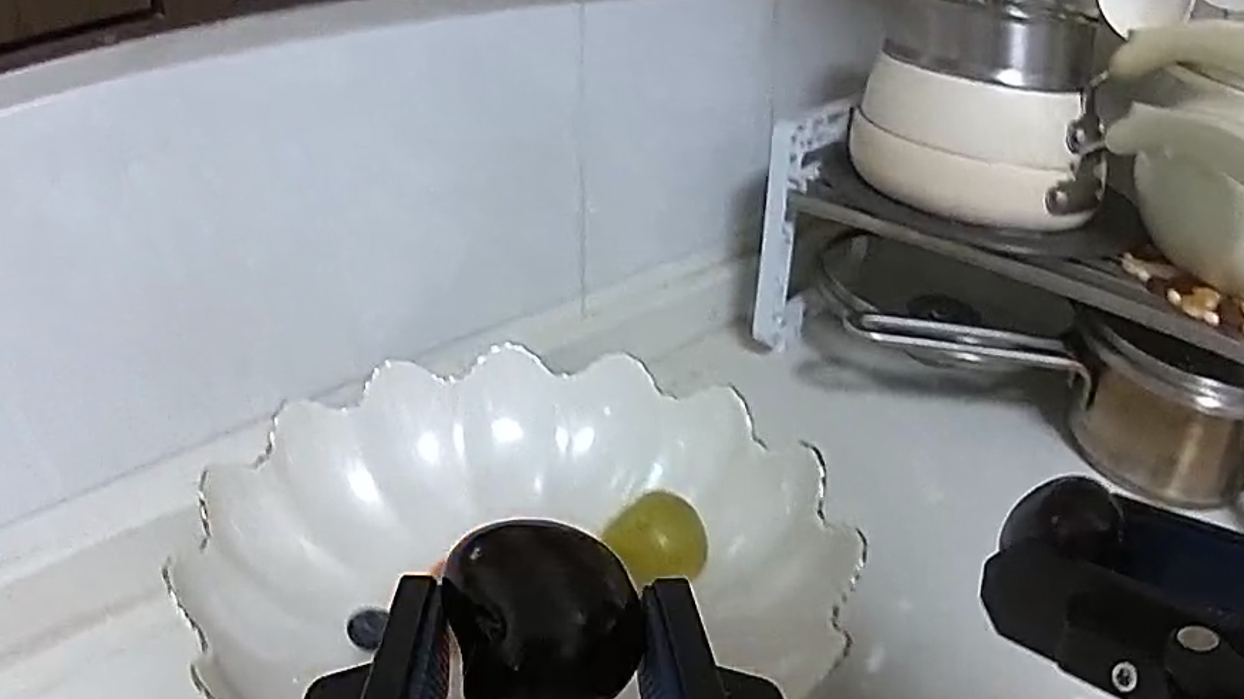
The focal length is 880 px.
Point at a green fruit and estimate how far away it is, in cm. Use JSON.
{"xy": [658, 533], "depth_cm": 37.6}
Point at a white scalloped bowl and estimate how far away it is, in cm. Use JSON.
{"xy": [357, 495], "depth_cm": 43.2}
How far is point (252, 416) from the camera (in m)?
0.43
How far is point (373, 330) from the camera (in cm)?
45.8
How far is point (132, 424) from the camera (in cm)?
38.5
